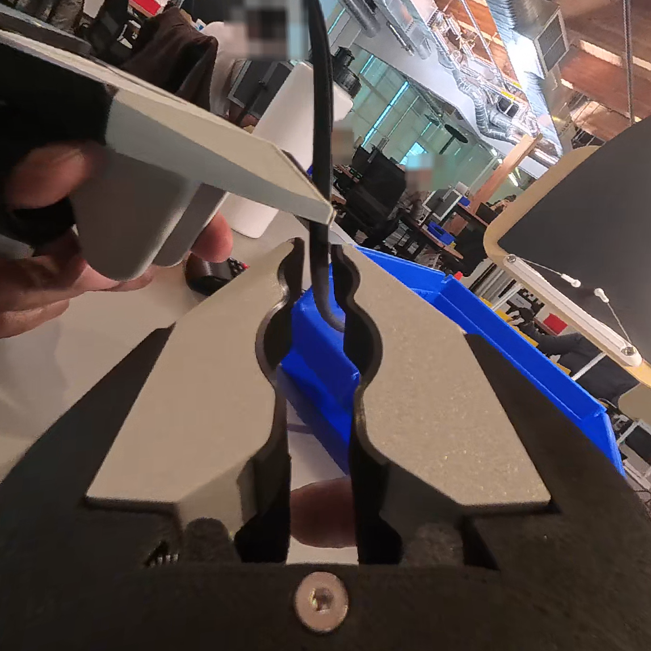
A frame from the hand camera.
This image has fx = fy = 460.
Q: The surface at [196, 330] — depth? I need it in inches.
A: about 3.8 inches
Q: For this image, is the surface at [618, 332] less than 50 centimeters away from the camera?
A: no
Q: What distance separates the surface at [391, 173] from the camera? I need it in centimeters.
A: about 421.8 centimeters
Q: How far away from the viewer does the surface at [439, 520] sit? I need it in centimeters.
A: about 6.8 centimeters
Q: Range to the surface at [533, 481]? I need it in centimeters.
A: about 7.0 centimeters
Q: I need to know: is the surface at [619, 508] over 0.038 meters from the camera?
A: yes
